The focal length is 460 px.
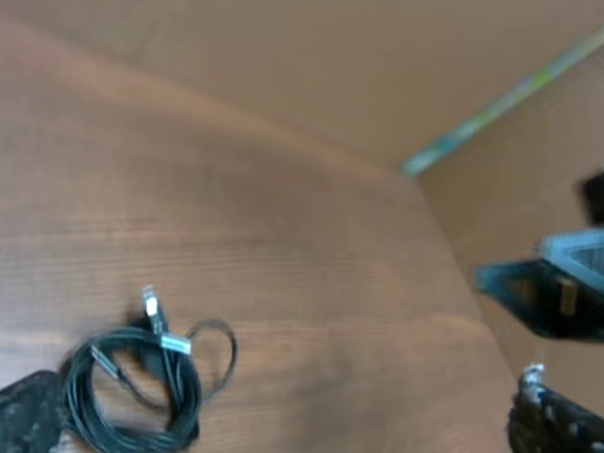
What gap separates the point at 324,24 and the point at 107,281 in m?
0.476

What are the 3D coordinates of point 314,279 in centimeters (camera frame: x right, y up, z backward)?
(1.6, -7.4, -64.0)

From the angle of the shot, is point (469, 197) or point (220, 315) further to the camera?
point (469, 197)

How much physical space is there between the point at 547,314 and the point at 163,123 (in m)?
0.479

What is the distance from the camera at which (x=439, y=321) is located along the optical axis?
84.0cm

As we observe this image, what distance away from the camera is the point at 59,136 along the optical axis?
46.7 centimetres

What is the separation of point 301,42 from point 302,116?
0.163 m

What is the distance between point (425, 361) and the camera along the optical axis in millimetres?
731

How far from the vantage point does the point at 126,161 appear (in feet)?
1.679

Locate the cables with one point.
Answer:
[177,385]

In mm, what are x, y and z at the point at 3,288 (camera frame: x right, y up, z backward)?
(-232, -48, -351)

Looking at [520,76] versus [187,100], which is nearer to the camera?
[187,100]

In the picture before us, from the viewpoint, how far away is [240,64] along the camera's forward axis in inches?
26.95

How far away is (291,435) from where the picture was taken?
47.1 centimetres

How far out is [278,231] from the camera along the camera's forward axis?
0.641 m

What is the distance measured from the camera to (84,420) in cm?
32.9

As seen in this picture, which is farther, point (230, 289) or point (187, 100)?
point (187, 100)

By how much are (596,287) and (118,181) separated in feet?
1.427
